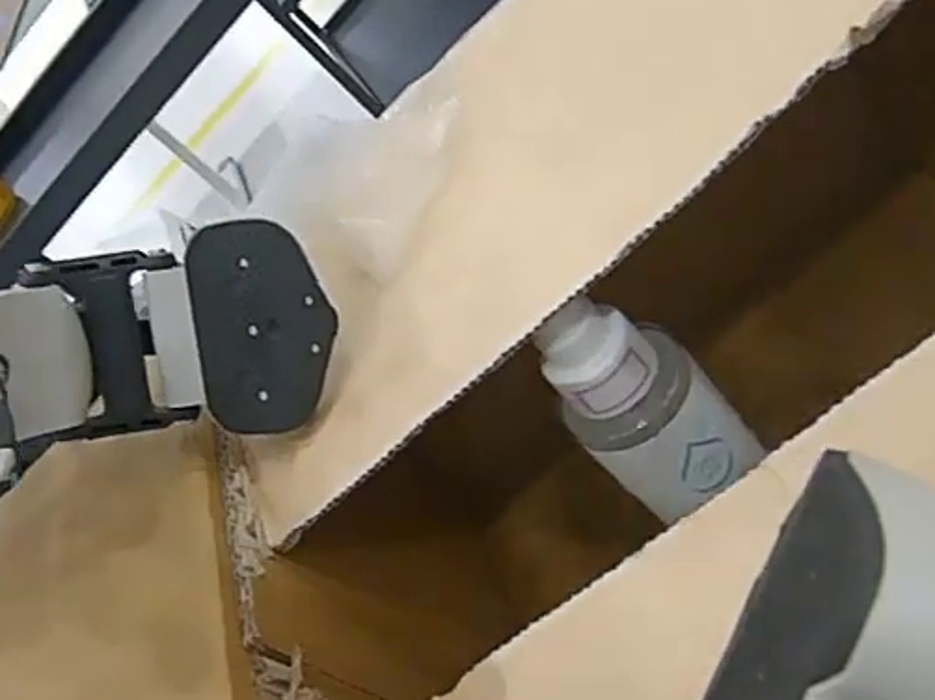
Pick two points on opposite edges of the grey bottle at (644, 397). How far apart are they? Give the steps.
Physical size ≈ 3.9 cm
Opposite edges: (584, 448), (693, 358)
Apparent size = √((693 − 584)² + (448 − 358)²) = 141 px
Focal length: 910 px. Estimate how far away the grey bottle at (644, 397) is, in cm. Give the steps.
Distance = focal length × physical size ÷ apparent size = 910 × 3.9 ÷ 141 = 25.2 cm
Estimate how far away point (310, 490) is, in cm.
24.2
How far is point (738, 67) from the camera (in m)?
0.195
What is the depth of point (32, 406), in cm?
23.5
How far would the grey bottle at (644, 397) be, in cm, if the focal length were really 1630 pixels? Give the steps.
Distance = focal length × physical size ÷ apparent size = 1630 × 3.9 ÷ 141 = 45.1 cm
